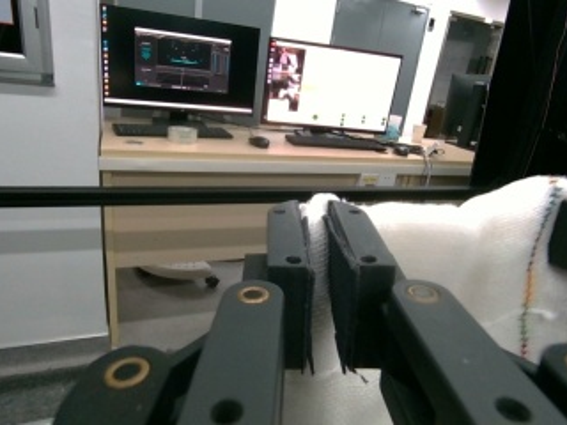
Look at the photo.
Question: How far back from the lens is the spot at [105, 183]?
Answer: Close to 1.15 metres.

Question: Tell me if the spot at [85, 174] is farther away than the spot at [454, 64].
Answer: nope

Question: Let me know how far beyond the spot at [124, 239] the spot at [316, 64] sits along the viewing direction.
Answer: The spot at [316, 64] is farther by 0.37 metres.

